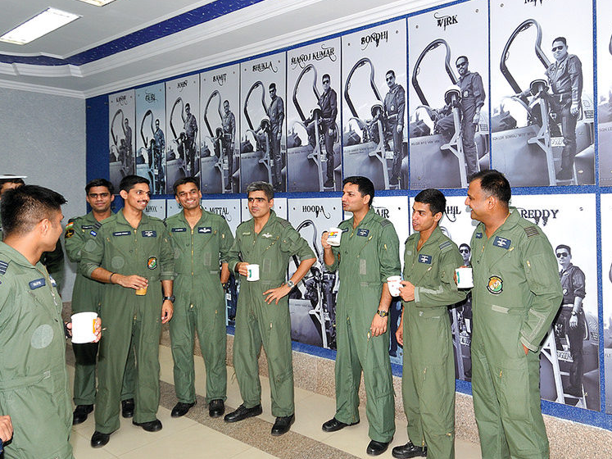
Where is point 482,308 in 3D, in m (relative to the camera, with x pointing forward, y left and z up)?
(2.51, -0.90, -0.41)

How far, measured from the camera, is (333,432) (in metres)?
3.42

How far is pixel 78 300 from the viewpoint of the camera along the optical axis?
13.3 ft

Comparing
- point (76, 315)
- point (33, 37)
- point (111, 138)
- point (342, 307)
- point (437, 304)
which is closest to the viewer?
point (76, 315)

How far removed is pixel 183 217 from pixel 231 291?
139cm

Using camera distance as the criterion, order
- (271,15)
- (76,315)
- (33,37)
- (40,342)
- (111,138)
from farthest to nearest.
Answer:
(111,138), (33,37), (271,15), (76,315), (40,342)

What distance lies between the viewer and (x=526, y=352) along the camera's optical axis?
2.34 metres

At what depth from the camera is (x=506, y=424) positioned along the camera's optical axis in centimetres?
238

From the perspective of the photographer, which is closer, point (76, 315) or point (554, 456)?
point (76, 315)

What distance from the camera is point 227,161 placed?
197 inches

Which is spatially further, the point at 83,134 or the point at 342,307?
the point at 83,134

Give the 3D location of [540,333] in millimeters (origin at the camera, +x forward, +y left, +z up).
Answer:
(2283, -1094, -484)

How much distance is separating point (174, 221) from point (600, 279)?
290cm

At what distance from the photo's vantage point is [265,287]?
11.6 ft

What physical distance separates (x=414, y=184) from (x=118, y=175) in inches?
163

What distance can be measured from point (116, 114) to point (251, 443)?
455 centimetres

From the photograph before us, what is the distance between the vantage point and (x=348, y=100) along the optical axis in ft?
12.9

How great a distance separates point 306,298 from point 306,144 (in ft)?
4.36

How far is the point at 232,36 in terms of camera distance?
4392mm

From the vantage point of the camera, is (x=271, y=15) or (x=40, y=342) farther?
(x=271, y=15)

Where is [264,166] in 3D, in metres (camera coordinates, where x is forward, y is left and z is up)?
(4.64, 0.39, 0.58)

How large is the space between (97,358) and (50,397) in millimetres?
1812

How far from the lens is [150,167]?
5.83 m
